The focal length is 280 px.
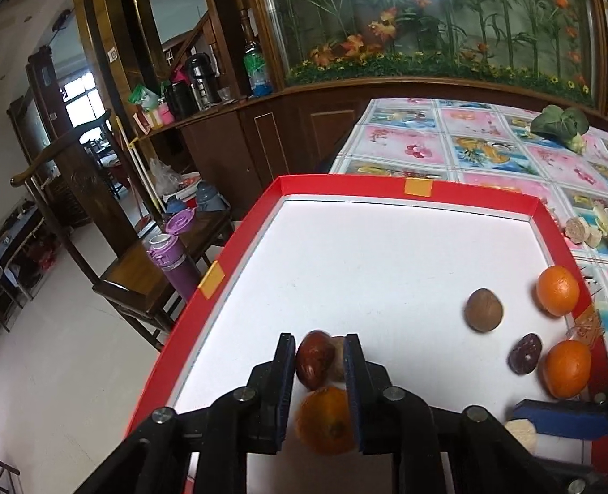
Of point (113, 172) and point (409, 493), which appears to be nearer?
point (409, 493)

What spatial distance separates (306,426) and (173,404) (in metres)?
0.090

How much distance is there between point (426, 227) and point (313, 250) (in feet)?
0.321

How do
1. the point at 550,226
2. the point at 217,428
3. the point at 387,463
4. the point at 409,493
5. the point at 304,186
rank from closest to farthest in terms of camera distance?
the point at 409,493 < the point at 217,428 < the point at 387,463 < the point at 550,226 < the point at 304,186

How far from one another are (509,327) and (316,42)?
146.3 centimetres

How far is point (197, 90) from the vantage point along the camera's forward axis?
55.15 inches

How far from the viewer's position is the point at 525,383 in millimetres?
103

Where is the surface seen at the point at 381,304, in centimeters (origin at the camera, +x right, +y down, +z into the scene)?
(4.9, 3.6, 16.7)

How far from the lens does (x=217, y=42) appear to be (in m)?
1.135

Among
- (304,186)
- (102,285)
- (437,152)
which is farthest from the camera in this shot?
(102,285)

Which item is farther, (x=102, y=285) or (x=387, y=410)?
(x=102, y=285)

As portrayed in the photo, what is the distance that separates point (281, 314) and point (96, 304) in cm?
198.7

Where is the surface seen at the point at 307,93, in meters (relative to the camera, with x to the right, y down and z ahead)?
(0.007, -0.777, 1.246)

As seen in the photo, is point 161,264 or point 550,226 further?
point 161,264

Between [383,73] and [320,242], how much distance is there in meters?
1.264

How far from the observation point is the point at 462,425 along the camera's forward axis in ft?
0.186

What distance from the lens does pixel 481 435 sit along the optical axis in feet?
0.161

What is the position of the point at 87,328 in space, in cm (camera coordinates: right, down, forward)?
(-144.0, 48.8, 134.1)

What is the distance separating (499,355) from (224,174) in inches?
64.47

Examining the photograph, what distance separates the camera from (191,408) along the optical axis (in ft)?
0.435

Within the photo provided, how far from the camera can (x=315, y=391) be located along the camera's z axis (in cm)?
11.0

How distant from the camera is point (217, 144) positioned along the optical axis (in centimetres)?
142.6

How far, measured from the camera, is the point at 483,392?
4.29 inches
